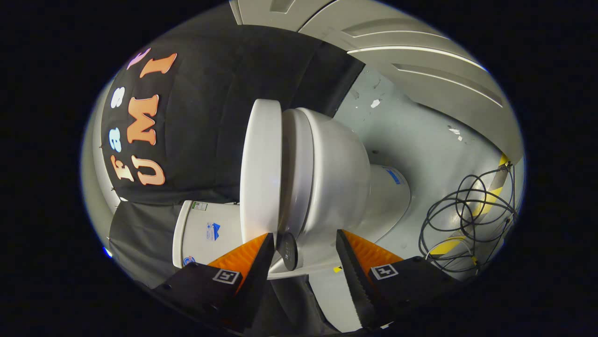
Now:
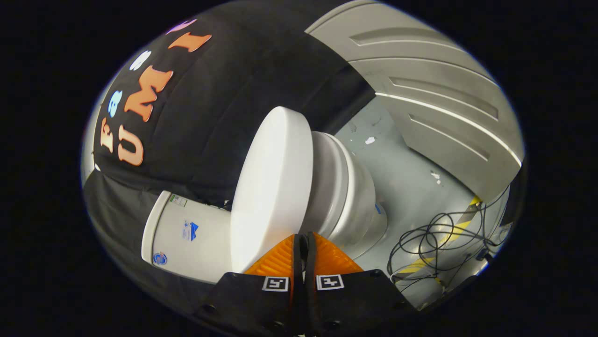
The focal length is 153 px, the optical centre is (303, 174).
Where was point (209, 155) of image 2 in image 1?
[224, 156]
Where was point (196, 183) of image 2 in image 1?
[222, 184]
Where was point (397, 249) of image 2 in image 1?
[425, 224]
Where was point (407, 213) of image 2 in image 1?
[432, 179]
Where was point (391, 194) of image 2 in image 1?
[410, 159]
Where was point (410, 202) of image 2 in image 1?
[433, 167]
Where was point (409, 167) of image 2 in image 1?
[423, 126]
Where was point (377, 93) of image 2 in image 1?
[349, 52]
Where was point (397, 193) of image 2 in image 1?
[417, 158]
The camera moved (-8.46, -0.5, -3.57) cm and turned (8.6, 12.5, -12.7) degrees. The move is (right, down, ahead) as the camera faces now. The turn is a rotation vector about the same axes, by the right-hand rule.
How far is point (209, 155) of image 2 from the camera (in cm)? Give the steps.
Match in image 1: (224, 156)
Lens distortion: too large to triangulate
Depth by eye ≈ 89.3 cm
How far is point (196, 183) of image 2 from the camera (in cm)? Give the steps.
Match in image 1: (222, 184)
Lens distortion: too large to triangulate
Depth by eye ≈ 100.8 cm
